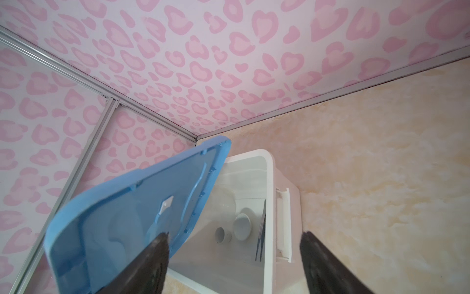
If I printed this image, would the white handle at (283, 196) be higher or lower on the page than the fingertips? Higher.
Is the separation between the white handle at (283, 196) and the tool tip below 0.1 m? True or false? False.
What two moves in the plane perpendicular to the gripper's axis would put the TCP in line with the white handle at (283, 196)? Right: 0.083 m, down: 0.101 m.
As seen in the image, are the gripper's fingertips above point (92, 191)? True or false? False.
